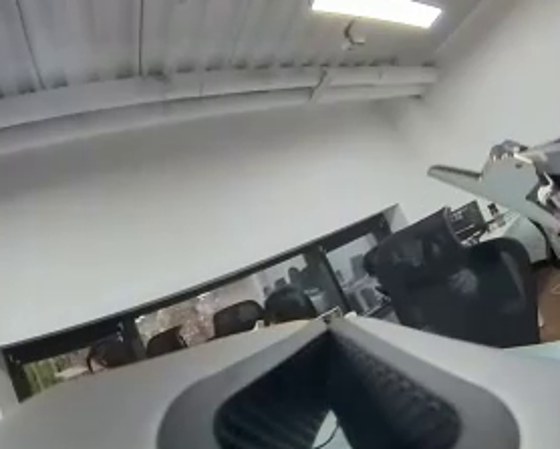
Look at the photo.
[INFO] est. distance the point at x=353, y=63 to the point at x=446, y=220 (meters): 2.65
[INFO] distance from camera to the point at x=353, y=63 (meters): 2.74
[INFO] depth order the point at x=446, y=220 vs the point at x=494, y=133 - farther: point at x=494, y=133
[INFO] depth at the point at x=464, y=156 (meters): 2.71
